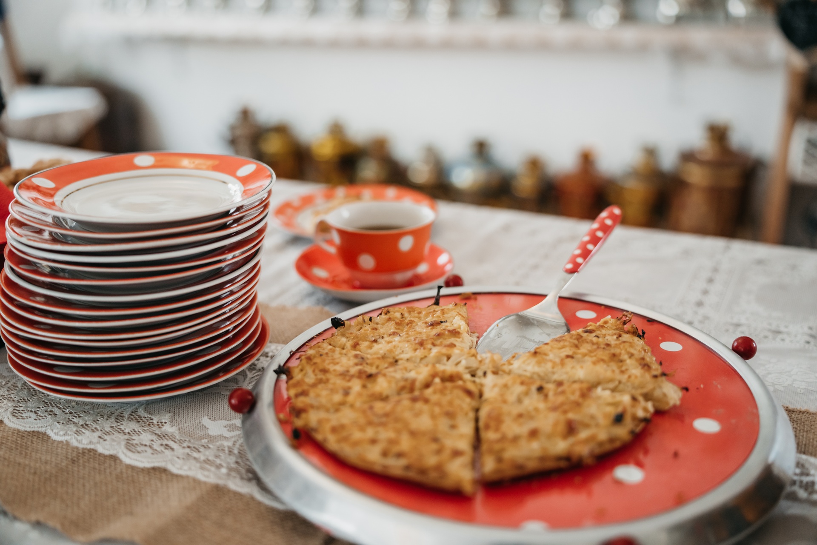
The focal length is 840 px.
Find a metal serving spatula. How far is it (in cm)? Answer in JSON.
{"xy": [548, 310], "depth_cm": 66.0}
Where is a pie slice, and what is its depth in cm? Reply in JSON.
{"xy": [601, 361], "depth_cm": 55.8}
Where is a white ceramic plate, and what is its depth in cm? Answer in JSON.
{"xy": [141, 256], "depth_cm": 55.1}
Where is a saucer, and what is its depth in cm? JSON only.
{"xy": [344, 284], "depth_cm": 79.3}
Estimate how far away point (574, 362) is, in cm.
56.1
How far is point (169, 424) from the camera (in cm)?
58.7
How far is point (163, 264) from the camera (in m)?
0.565
